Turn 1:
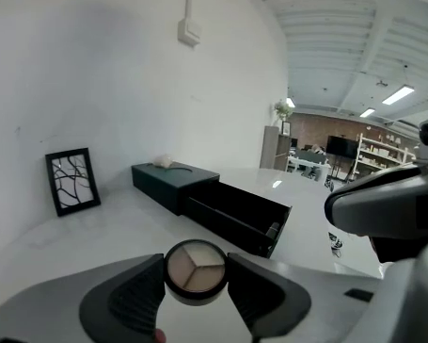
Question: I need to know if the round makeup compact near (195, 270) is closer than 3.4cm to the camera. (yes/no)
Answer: No

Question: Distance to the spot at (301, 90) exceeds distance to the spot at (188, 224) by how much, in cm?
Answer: Roughly 338.3cm

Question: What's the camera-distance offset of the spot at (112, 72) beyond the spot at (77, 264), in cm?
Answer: Roughly 17.1cm

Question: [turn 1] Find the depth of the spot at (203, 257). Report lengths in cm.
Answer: Roughly 9.1cm

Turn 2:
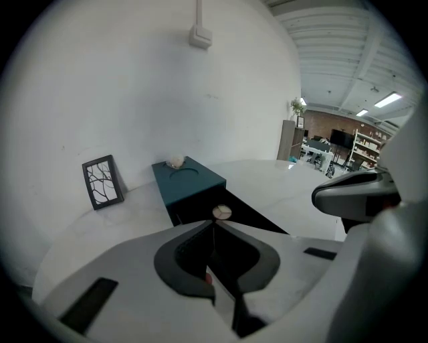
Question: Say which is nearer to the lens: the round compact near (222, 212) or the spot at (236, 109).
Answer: The round compact near (222, 212)

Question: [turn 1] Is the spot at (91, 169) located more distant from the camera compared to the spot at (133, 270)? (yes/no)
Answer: Yes

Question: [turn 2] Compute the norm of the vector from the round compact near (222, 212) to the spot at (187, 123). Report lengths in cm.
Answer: Roughly 34.1cm

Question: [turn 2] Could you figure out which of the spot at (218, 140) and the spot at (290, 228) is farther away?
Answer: The spot at (218, 140)

